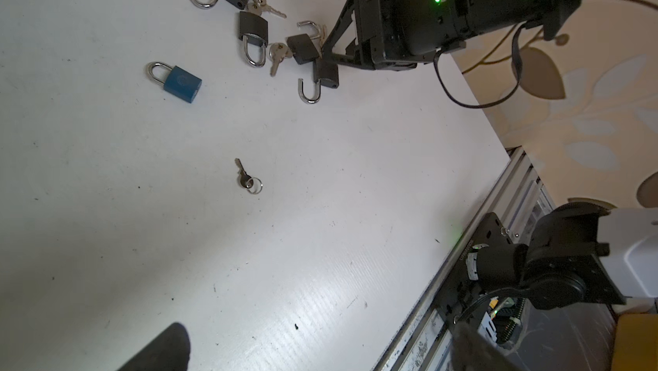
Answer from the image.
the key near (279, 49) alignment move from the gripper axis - Left: 4.5 centimeters, then up: 8.8 centimeters.
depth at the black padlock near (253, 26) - 28.6 centimeters.
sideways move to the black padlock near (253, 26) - Left: 7.1 centimeters.
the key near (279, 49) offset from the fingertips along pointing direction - 27.7 centimeters.
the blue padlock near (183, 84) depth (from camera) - 23.7 centimeters.
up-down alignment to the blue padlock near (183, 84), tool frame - Up: 6.1 centimeters.
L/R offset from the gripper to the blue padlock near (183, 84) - Left: 12.3 centimeters.
